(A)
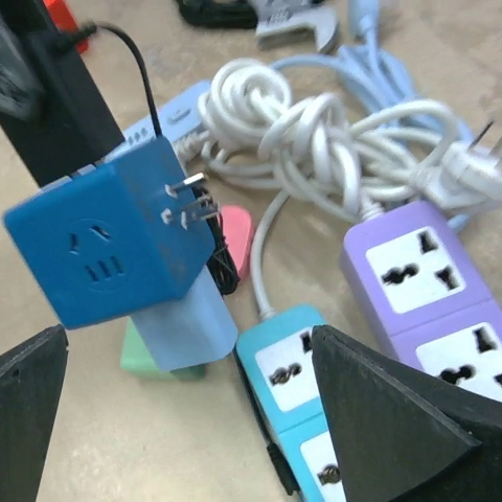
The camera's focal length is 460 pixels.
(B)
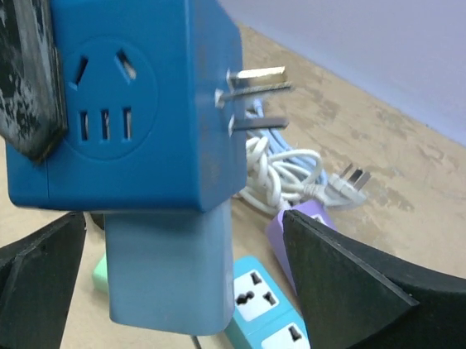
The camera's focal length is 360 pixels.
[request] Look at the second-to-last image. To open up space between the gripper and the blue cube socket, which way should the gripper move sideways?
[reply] right
